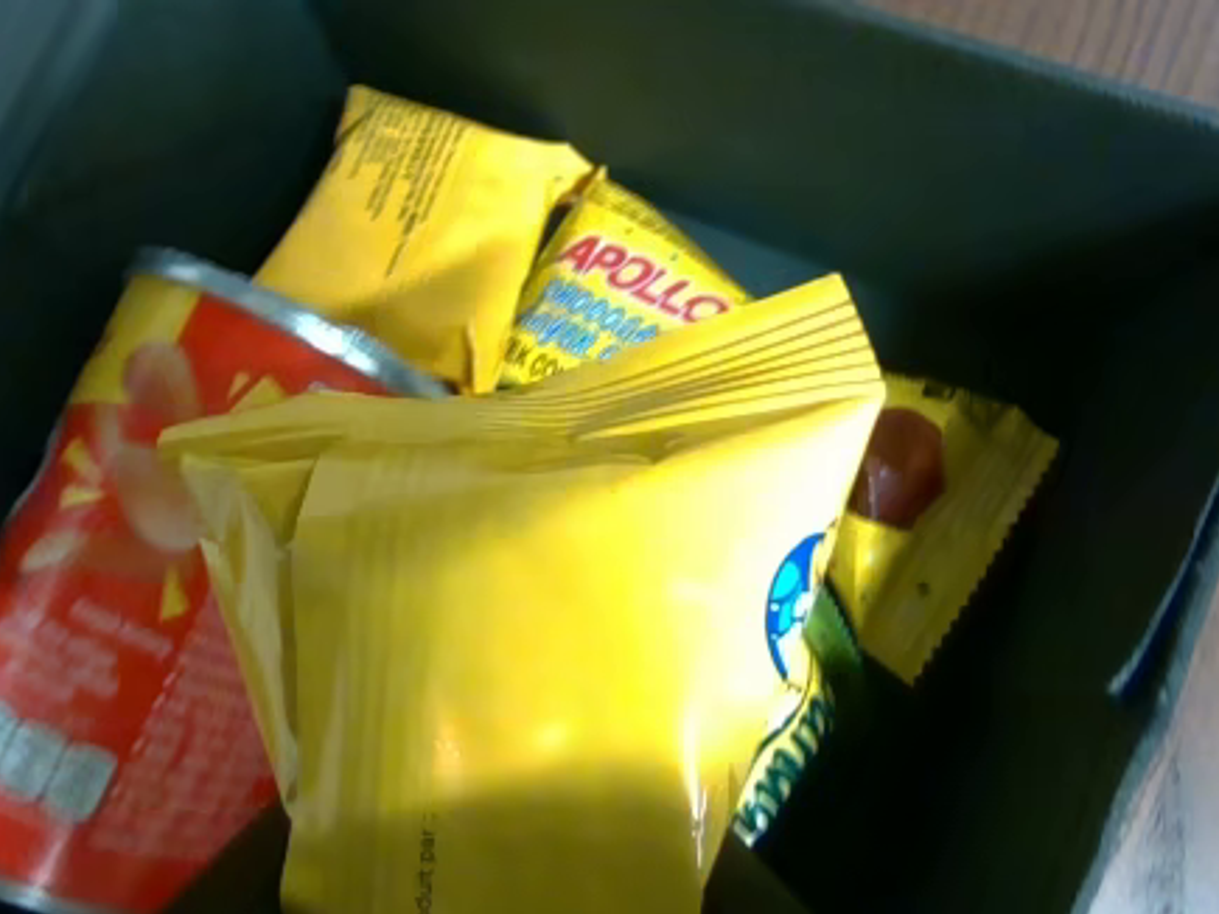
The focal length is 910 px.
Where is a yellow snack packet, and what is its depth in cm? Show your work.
Location: (410, 242)
Opposite edges: (326, 172), (524, 271)
Span in pixels = sqrt((524 - 326)**2 + (271 - 172)**2) = 221 px
Real span ~ 4.4 cm
Depth = focal length * real span / span in pixels = 910 * 4.4 / 221 = 18.1 cm
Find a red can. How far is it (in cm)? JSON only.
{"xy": [74, 780], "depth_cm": 13.8}
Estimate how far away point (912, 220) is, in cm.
17.0
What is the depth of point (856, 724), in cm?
17.2
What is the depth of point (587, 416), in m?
0.078
